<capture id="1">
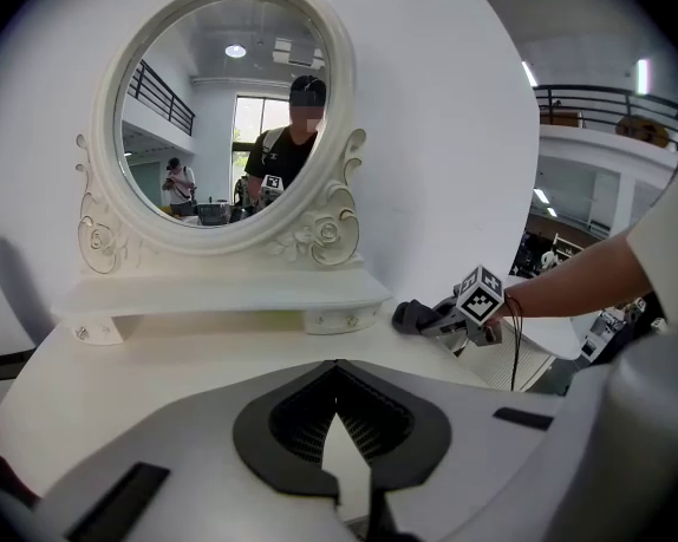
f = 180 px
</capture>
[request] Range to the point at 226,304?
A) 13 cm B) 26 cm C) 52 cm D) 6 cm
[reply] B)
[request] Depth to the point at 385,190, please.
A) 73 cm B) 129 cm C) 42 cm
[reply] C)
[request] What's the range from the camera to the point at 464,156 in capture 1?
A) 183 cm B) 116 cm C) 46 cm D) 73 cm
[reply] C)
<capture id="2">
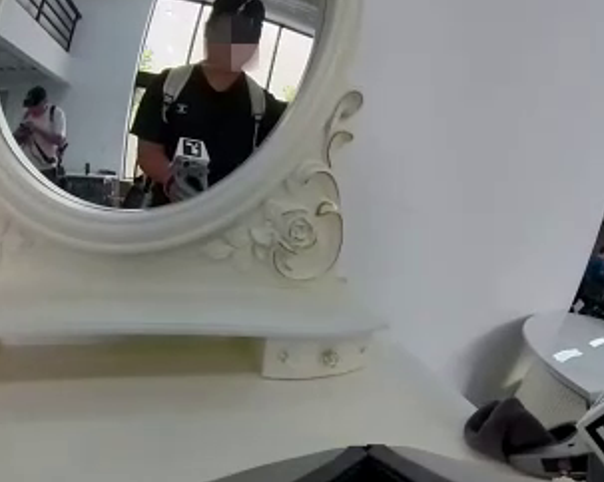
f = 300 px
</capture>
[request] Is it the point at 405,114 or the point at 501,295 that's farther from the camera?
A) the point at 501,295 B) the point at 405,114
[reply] A)
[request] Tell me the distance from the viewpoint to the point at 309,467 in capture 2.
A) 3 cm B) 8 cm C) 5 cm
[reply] B)
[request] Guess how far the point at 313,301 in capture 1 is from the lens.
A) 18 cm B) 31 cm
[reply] B)
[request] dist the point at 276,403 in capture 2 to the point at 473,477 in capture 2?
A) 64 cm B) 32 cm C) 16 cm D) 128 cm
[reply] B)
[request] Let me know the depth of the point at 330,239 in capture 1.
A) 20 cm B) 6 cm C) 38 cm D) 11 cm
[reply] C)
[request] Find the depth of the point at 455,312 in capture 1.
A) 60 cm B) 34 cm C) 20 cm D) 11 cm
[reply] B)
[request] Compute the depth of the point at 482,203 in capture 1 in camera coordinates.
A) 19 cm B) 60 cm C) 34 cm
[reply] B)
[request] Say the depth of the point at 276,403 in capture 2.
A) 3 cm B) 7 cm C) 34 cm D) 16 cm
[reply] C)
